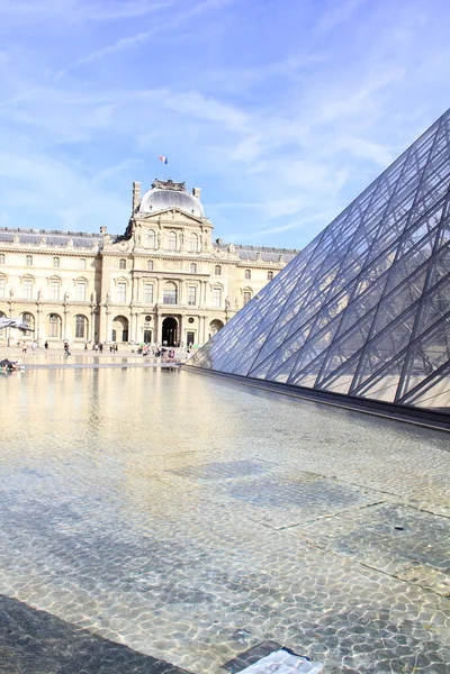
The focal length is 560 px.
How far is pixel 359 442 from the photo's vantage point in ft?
25.4

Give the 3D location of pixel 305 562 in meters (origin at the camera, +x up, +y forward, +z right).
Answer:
(-1.46, 3.60, 0.52)

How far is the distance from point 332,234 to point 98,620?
1768cm

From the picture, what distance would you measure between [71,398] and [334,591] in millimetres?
10334

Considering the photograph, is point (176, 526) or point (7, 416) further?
point (7, 416)

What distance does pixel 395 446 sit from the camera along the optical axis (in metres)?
7.40

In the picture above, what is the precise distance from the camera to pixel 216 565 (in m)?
3.54

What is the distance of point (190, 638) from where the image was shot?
2713 millimetres

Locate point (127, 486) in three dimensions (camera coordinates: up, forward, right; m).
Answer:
(-1.43, 5.30, -0.93)

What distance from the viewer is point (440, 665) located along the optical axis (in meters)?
2.52

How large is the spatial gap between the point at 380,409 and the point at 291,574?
23.8ft

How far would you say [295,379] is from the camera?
1413cm

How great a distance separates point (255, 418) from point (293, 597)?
6.85m

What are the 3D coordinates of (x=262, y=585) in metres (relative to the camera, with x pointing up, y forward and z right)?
(-1.47, 3.27, 0.22)

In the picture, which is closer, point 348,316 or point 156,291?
point 348,316

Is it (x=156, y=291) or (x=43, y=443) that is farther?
(x=156, y=291)

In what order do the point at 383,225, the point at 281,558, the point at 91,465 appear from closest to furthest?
the point at 281,558 → the point at 91,465 → the point at 383,225

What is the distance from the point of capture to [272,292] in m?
21.4

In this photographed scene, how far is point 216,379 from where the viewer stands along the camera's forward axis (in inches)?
768

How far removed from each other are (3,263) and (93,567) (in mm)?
63317

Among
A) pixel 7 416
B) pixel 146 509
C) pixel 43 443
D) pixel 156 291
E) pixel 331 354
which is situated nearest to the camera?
pixel 146 509

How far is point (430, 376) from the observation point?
9.55 m

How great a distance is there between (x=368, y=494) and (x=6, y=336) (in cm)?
5821
